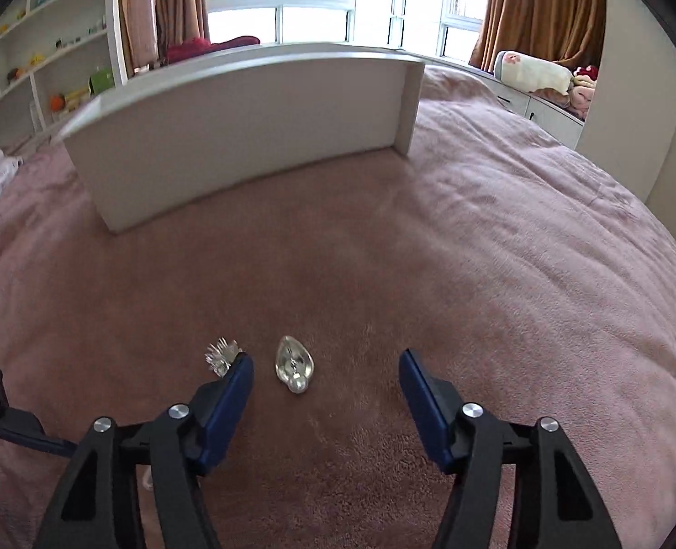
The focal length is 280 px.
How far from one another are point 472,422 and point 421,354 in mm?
68

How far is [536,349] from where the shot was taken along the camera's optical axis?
0.134 meters

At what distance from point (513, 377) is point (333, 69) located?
0.233 metres

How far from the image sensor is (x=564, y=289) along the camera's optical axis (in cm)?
16.4

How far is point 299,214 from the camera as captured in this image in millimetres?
192

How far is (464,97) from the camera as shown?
482 millimetres

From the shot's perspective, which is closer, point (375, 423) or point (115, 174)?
point (375, 423)

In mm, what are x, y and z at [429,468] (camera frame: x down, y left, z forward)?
(87, -43, 100)

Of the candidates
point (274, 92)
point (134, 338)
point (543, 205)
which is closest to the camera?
point (134, 338)

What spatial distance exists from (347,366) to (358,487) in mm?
59

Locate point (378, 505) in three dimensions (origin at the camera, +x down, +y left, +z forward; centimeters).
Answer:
(10.1, -1.9, 9.1)

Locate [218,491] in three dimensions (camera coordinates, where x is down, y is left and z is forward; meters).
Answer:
(0.100, 0.054, 0.092)

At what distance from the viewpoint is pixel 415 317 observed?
0.146 metres

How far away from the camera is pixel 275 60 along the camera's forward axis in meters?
0.142

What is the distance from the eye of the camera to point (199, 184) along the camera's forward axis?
19.1 cm

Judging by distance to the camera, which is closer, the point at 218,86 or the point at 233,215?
the point at 218,86

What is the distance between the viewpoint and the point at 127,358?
0.120 metres

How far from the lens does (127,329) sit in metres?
0.129

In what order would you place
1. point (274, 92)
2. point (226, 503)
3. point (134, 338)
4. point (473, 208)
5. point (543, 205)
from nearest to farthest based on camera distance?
point (226, 503)
point (134, 338)
point (274, 92)
point (473, 208)
point (543, 205)

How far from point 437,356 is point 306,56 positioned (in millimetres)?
207

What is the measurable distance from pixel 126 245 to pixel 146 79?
0.667 ft

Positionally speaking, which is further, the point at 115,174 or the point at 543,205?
the point at 543,205

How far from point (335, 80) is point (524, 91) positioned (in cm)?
155.4
